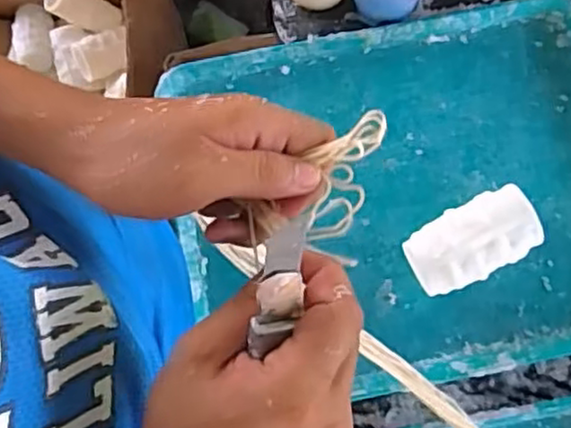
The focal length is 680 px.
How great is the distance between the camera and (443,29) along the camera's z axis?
67.5 centimetres

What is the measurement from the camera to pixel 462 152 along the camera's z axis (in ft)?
2.215

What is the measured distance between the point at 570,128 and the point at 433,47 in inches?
6.25

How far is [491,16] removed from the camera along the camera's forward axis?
66.9 centimetres

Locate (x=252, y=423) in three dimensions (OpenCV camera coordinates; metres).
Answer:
(-0.013, 0.085, 0.294)

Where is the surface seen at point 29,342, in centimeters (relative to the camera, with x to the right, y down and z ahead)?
(-11.4, 5.6, 31.7)

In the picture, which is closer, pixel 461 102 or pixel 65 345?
pixel 65 345

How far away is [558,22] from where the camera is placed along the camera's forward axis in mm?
673

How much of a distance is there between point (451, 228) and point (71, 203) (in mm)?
370

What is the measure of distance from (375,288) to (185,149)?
0.399 meters

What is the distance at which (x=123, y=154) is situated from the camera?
0.308 meters

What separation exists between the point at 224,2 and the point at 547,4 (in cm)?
83.7

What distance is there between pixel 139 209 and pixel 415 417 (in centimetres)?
43.1

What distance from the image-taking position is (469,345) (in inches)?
25.90

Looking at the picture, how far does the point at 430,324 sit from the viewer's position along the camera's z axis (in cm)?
66.3

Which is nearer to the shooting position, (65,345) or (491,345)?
(65,345)

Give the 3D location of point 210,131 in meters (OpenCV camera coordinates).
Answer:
(-0.034, -0.038, 0.310)

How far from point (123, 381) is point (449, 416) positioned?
1.104ft

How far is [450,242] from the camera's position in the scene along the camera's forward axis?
2.046 ft

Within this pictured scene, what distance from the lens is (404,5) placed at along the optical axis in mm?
648
